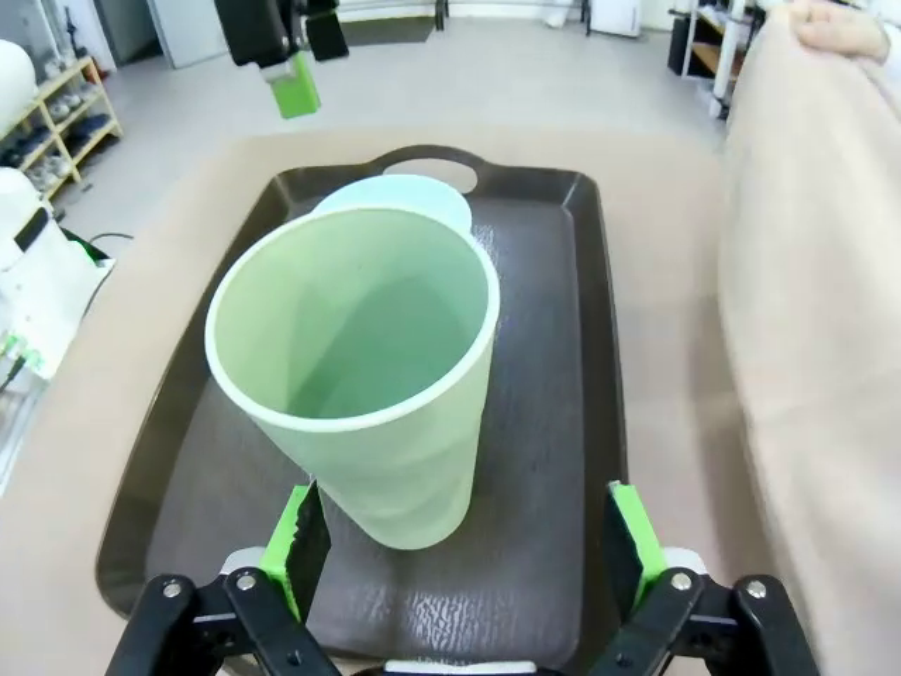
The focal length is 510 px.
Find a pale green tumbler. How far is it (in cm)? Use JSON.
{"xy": [352, 323], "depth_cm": 20.4}
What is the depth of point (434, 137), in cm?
48.7
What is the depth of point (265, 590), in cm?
8.8
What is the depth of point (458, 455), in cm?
17.1
